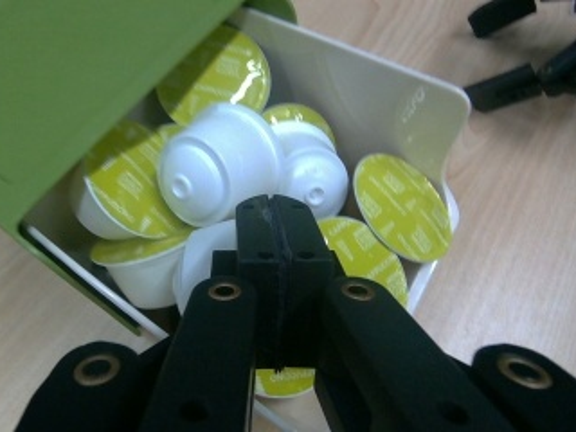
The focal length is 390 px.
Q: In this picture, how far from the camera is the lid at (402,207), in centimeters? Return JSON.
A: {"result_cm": 17}
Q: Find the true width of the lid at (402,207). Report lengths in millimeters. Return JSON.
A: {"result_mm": 52}
